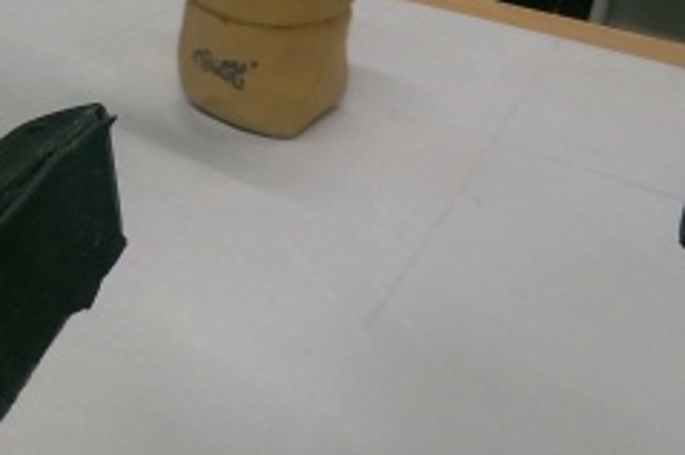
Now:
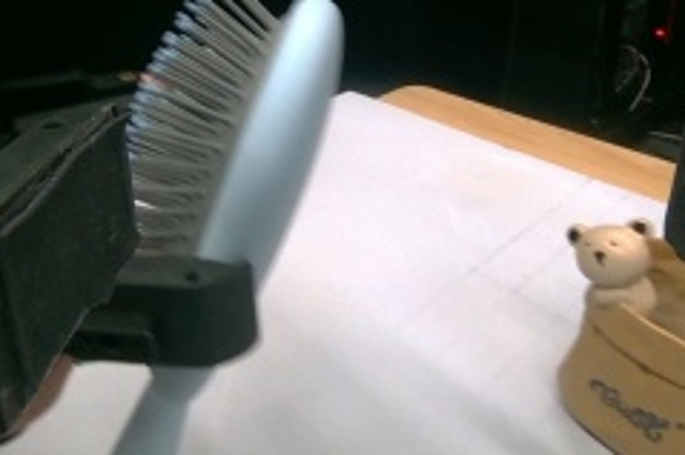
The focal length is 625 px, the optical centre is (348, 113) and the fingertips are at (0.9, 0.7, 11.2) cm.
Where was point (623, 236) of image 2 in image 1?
out of view
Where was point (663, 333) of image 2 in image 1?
out of view
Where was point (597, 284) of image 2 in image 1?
out of view
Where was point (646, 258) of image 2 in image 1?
out of view
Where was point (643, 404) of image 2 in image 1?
[227, 55]
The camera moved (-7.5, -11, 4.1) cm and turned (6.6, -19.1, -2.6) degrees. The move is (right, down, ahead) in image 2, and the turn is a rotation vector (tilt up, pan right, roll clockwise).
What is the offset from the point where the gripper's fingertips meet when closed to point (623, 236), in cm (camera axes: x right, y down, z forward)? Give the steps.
Match in image 1: out of view, so can't triangulate
Depth by eye ≈ 24.6 cm
Right of the camera = (x - centre x) * depth / focal length = (623 - 348) * 24.6 / 625 = 10.8 cm
Down from the camera = (y - centre y) * depth / focal length = (236 - 113) * 24.6 / 625 = 4.8 cm
From the fingertips = (right, down, depth) - fingertips = (10.8, 4.8, 24.6) - (0.9, 0.7, 11.2) = (9.9, 4.1, 13.4) cm
If I closed now, would that point be between the fingertips? no
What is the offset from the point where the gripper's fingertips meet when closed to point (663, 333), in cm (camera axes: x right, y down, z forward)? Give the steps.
Match in image 1: out of view, so can't triangulate
Depth by eye ≈ 23.3 cm
Right of the camera ≈ 11.9 cm
Down from the camera ≈ 8.3 cm
From the fingertips = (right, down, depth) - fingertips = (11.9, 8.3, 23.3) - (0.9, 0.7, 11.2) = (11.0, 7.6, 12.1) cm
If I closed now, would that point be between the fingertips? no
